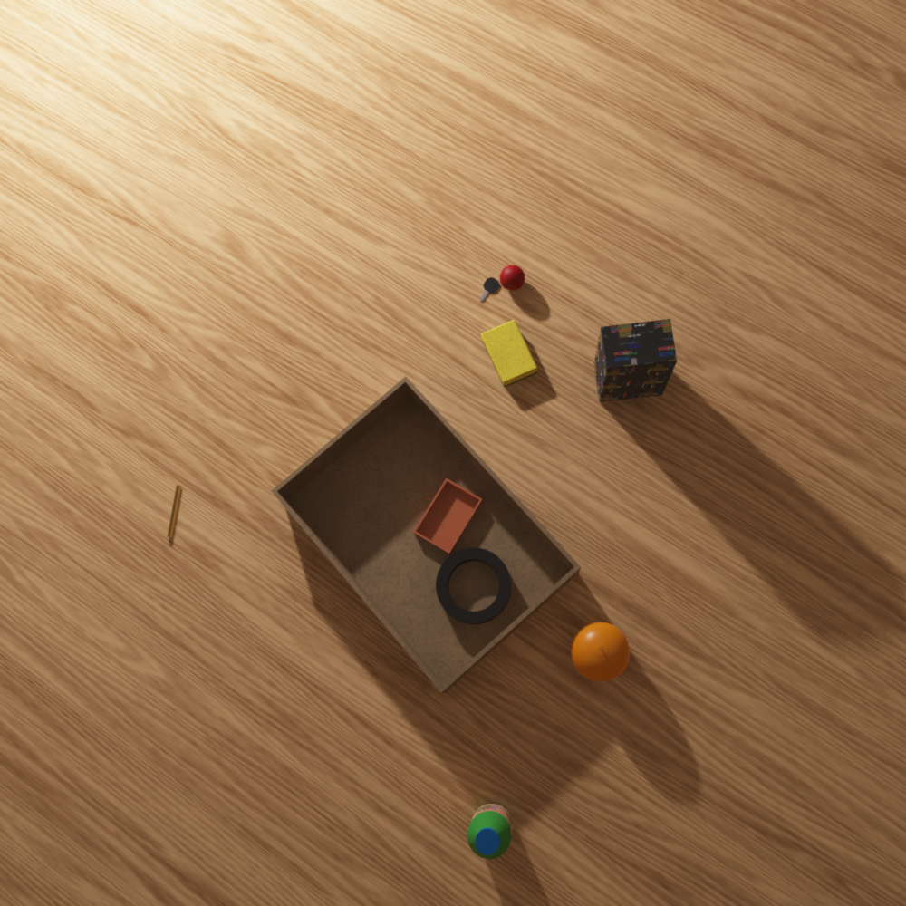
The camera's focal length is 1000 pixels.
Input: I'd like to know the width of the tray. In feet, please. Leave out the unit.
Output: 0.2
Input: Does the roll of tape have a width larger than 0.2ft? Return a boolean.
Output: True
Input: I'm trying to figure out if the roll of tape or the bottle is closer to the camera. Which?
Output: bottle
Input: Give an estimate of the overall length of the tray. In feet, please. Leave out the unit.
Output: 0.3
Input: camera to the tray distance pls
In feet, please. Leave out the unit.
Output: 4.9
